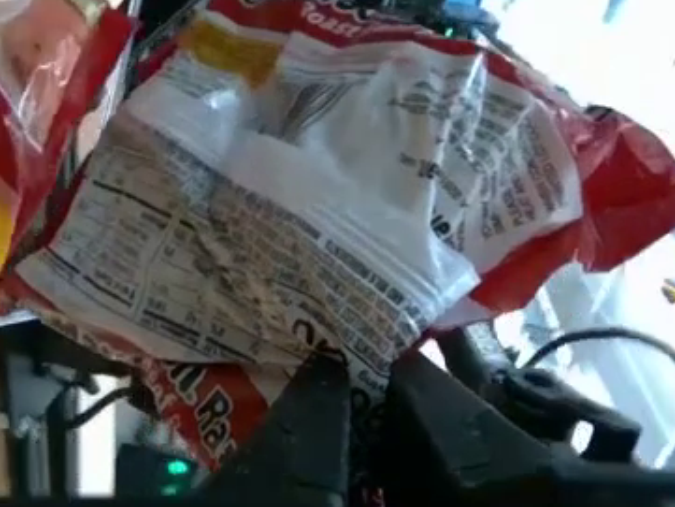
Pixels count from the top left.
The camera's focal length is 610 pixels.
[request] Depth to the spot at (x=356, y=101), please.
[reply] 11.8 cm.
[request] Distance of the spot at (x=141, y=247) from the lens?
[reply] 11.8 cm.
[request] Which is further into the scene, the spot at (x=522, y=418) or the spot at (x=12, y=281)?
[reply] The spot at (x=522, y=418).
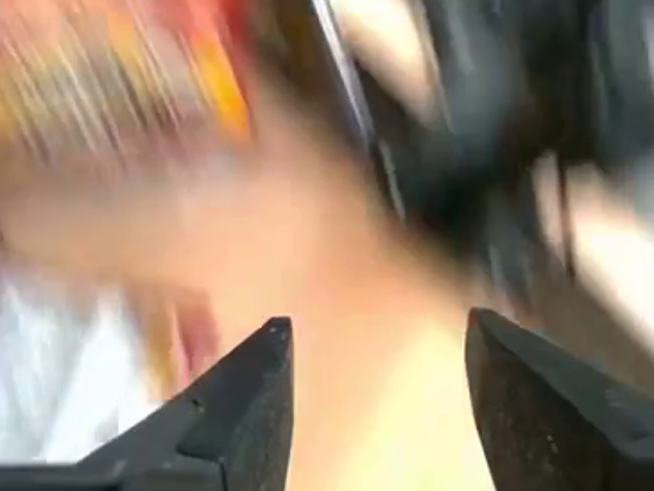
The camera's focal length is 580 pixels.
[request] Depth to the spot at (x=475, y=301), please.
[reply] 42.1 cm.
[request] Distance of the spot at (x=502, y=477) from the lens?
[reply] 8.7 cm.
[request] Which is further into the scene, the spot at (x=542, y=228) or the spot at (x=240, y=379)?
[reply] The spot at (x=542, y=228).
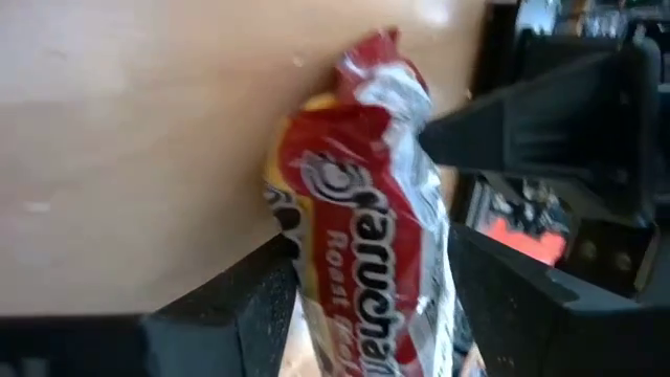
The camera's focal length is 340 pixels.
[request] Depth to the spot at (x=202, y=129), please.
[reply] 7.4 cm.
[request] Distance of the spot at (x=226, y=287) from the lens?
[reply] 6.6 cm.
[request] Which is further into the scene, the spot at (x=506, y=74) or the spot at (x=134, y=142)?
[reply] The spot at (x=506, y=74).
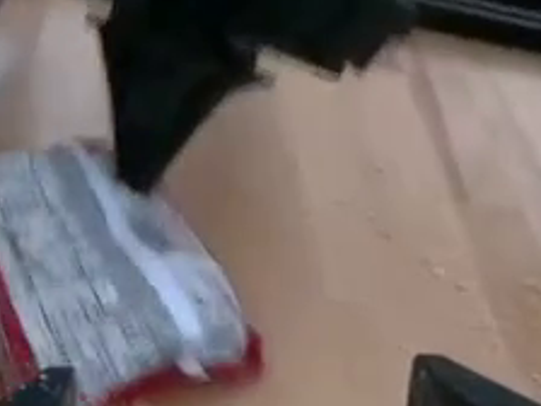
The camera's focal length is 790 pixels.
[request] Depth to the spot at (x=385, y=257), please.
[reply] 41.2 cm.
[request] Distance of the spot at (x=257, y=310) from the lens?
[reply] 35.6 cm.
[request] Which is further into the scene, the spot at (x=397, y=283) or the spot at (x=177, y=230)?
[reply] The spot at (x=397, y=283).
